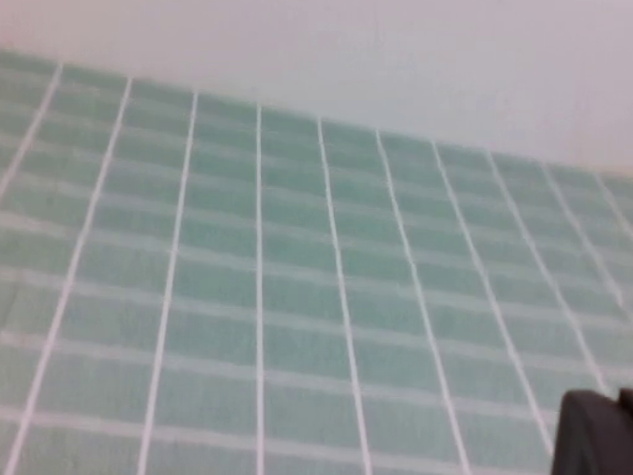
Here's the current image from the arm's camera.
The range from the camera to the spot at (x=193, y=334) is 14.1 in.
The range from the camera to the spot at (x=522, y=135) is 24.1 in.
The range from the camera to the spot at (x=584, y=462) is 3.8 in.
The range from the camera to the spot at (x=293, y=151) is 20.9 in.
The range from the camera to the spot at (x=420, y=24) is 21.5 in.
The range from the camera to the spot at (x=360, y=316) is 16.0 in.
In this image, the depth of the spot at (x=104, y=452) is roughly 11.6 in.
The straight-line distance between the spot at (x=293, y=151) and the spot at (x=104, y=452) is 11.2 in.
